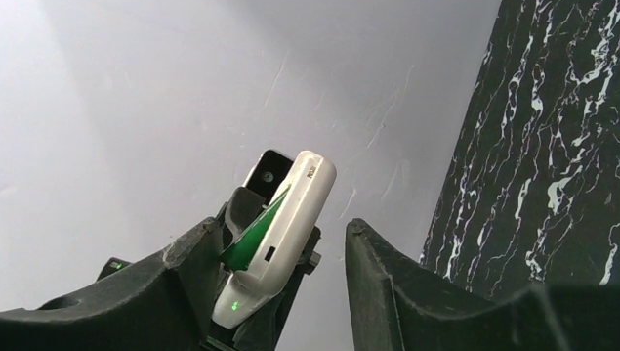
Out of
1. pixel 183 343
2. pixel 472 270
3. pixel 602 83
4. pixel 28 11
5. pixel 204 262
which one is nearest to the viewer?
pixel 183 343

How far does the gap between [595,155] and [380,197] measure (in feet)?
1.134

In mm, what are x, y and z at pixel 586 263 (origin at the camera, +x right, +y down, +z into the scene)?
(264, 84, 405)

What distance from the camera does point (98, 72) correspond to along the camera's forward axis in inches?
25.44

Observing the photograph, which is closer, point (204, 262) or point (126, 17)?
point (204, 262)

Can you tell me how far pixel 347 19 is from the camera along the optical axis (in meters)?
0.704

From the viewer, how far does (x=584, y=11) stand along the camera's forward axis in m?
0.519

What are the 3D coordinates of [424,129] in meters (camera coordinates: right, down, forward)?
(0.197, -0.079, 0.735)

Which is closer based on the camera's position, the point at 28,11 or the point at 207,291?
the point at 207,291

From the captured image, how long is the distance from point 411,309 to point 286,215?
7.2 cm

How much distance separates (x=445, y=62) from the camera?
734mm

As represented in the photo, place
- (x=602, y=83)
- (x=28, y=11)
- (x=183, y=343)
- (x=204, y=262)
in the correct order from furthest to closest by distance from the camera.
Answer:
(x=28, y=11), (x=602, y=83), (x=204, y=262), (x=183, y=343)

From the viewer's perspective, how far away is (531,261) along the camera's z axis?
18.69 inches

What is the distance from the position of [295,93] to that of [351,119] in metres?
0.105

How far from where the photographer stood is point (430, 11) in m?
0.726

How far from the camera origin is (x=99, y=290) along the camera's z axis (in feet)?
0.273

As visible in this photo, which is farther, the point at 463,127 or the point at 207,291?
the point at 463,127

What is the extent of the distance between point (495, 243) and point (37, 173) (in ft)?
2.199

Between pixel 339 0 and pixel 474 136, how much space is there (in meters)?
0.312

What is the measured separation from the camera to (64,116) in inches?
25.28

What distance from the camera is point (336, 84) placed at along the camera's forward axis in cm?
70.7

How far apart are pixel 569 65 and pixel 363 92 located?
301 millimetres

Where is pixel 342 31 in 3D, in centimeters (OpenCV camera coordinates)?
(5.3, -23.8, 70.3)
